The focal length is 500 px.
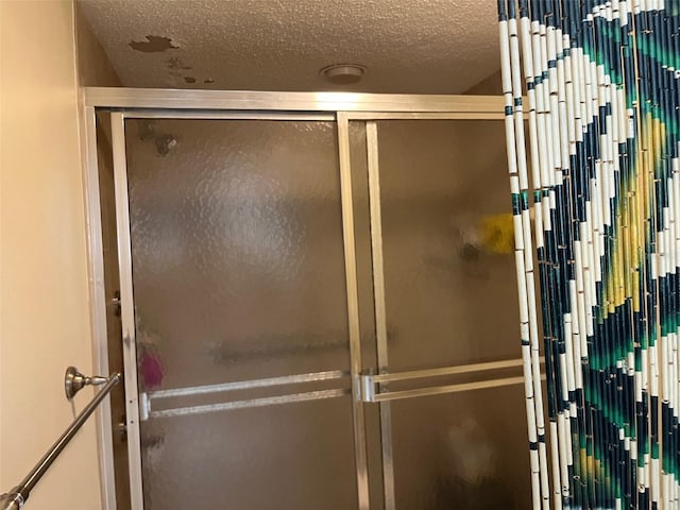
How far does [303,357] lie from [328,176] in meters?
0.56

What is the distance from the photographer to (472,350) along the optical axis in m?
1.65

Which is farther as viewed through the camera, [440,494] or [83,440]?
[440,494]

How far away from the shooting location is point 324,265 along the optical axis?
1.53 m

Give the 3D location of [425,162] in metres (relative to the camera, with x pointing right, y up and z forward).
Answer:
(0.27, 0.30, 1.60)

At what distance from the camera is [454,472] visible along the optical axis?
1673 mm

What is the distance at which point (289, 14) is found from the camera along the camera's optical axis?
57.2 inches

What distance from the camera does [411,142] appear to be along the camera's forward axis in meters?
1.58

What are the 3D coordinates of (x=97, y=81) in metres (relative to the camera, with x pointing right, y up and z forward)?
(-0.73, 0.52, 1.50)

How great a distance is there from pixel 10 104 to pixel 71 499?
81 cm

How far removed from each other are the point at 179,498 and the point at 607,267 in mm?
1297

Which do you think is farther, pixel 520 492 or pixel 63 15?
pixel 520 492

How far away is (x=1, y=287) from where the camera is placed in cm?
78

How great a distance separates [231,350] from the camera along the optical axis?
147cm

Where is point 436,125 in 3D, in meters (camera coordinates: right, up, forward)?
(0.31, 0.41, 1.60)

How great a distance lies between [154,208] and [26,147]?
0.50 m

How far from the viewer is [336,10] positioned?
1.44 metres

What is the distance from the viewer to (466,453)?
66.3 inches

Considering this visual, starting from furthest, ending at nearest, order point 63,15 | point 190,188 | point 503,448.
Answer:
point 503,448 → point 190,188 → point 63,15

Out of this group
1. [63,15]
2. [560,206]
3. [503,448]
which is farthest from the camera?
[503,448]

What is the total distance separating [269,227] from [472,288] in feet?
2.28

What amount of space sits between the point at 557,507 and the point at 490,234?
895mm

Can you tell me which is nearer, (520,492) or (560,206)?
(560,206)
